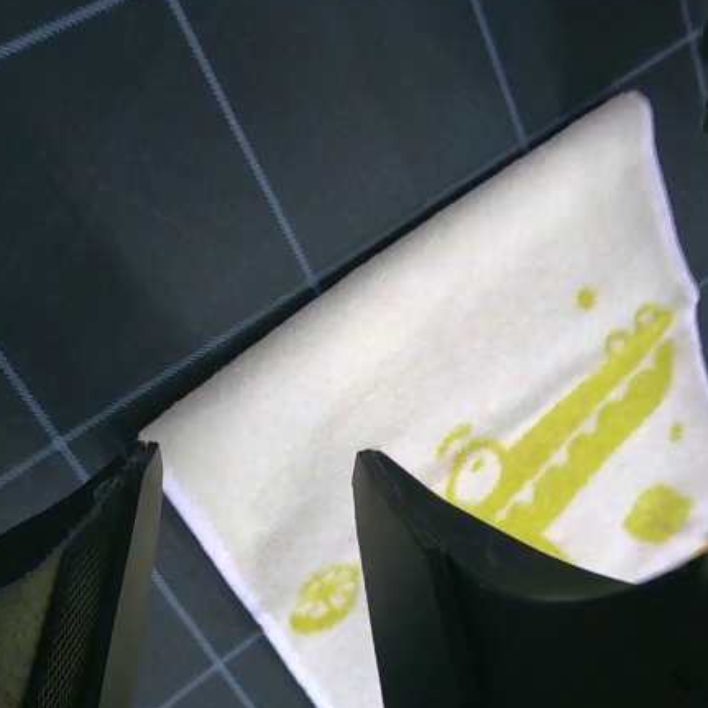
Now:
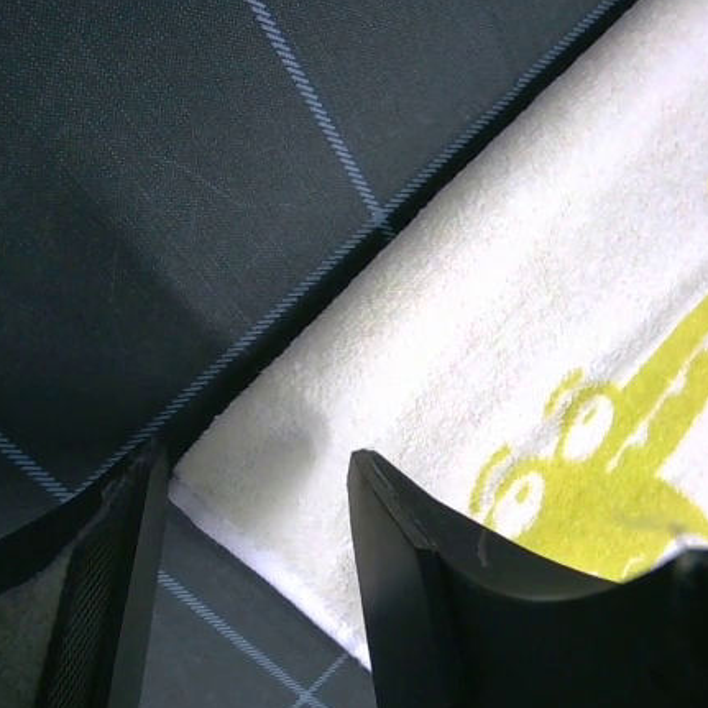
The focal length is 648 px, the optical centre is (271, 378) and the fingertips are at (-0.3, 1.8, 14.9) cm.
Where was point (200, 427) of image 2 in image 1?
[163, 407]
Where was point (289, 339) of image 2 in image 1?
[237, 353]
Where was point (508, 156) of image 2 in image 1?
[409, 251]
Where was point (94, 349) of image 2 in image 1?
[97, 334]
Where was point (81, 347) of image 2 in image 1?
[88, 331]
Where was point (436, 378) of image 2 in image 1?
[345, 405]
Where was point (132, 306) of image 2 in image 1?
[127, 311]
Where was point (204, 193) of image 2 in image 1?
[187, 242]
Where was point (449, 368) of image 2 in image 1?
[356, 399]
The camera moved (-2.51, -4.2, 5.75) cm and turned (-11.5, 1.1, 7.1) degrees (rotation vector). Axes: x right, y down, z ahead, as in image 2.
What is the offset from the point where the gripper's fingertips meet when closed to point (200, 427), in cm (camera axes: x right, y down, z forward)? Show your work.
Match in image 1: (163, 407)
Lens distortion: small
With the camera's turn undone = (163, 407) rotated by (11.5, -1.1, -7.1) degrees = (145, 290)
Parallax in y = 290 − 427 = -137 px
Pixels from centre = 290 − 378 = -88 px
Depth = (focal length × move down − pixels from centre × move ahead) / parallax = (648 × (-4.2) − (-88) × 5.75) / (-137) = (-2721.6 − (-506)) / (-137) = -2215.6 / (-137) = 16.2 cm
Right of the camera = (x − centre x) × depth / focal length = (200 − 271) × 16.2 / 648 = -1.8 cm
Down from the camera = (y − centre y) × depth / focal length = (427 − 378) × 16.2 / 648 = 1.2 cm
From the fingertips = (right, down, depth) − fingertips = (-1.8, 1.2, 16.2) − (-0.3, 1.8, 14.9) = (-1.5, -0.6, 1.3) cm
Would closing now pinch that exact spot? maybe
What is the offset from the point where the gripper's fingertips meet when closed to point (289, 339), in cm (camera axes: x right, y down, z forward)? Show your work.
Match in image 1: (237, 353)
Lens distortion: small
With the camera's turn undone = (237, 353) rotated by (11.5, -1.1, -7.1) degrees = (212, 226)
Parallax in y = 226 − 339 = -113 px
Pixels from centre = 226 − 378 = -152 px
Depth = (focal length × move down − pixels from centre × move ahead) / parallax = (648 × (-4.2) − (-152) × 5.75) / (-113) = (-2721.6 − (-874)) / (-113) = -1847.6 / (-113) = 16.4 cm
Right of the camera = (x − centre x) × depth / focal length = (289 − 271) × 16.4 / 648 = 0.5 cm
Down from the camera = (y − centre y) × depth / focal length = (339 − 378) × 16.4 / 648 = -1.0 cm
From the fingertips = (right, down, depth) − fingertips = (0.5, -1.0, 16.4) − (-0.3, 1.8, 14.9) = (0.8, -2.8, 1.5) cm
Would closing now pinch that exact spot? no
